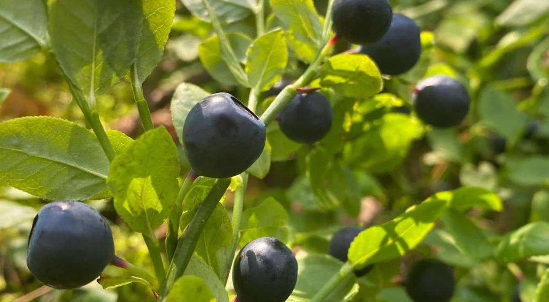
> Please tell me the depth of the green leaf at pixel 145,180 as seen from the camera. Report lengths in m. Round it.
0.08
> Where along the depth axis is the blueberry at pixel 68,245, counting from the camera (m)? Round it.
0.08
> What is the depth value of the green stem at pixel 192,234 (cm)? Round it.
9
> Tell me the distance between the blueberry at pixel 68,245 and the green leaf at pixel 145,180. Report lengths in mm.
10
